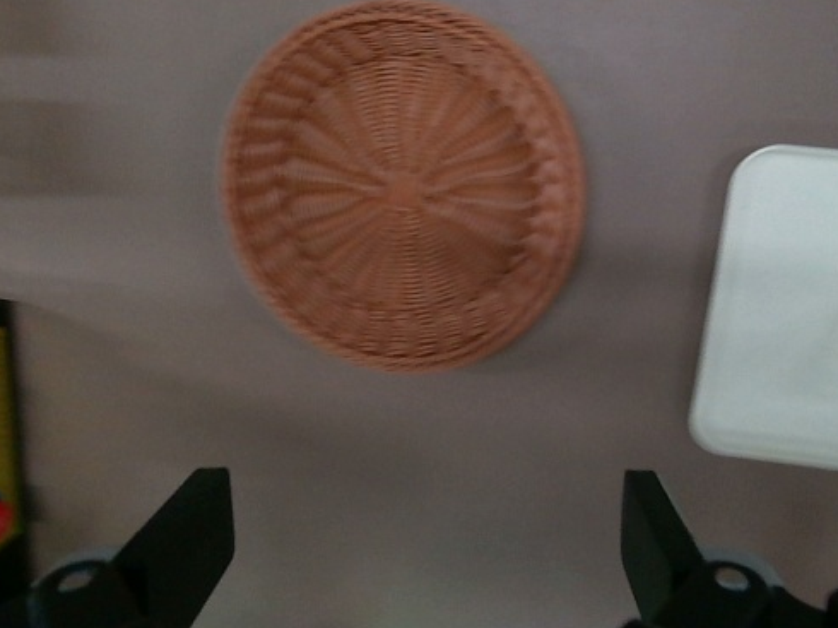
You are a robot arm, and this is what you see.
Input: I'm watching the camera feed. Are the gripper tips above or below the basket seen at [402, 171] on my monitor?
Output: below
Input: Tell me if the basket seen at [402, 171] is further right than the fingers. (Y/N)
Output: N
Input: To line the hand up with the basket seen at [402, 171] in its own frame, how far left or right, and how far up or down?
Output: left 5.1 cm, then up 6.5 cm
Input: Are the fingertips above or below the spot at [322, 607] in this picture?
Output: above
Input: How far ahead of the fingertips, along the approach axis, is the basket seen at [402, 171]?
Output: 40.6 cm
